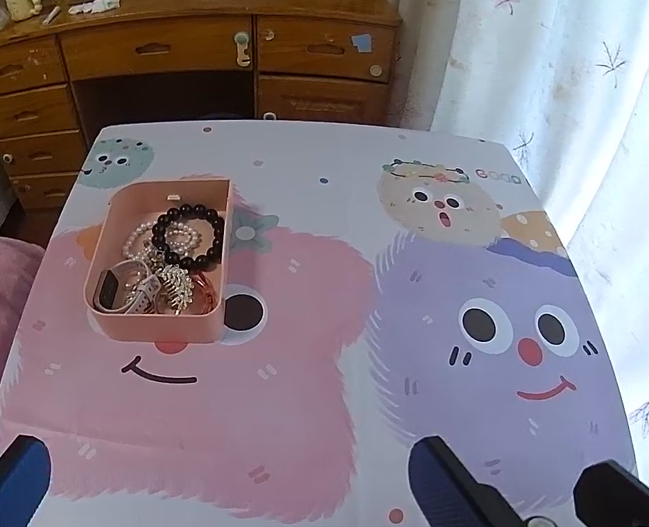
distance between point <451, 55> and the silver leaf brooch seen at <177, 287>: 630 mm
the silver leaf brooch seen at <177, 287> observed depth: 397 mm
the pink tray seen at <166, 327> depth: 359 mm
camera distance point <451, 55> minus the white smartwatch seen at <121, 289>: 289 mm
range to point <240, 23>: 901 mm
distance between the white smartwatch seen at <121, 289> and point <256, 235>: 162 mm
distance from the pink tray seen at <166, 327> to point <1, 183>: 1329 mm
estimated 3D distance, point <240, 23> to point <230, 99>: 232 mm
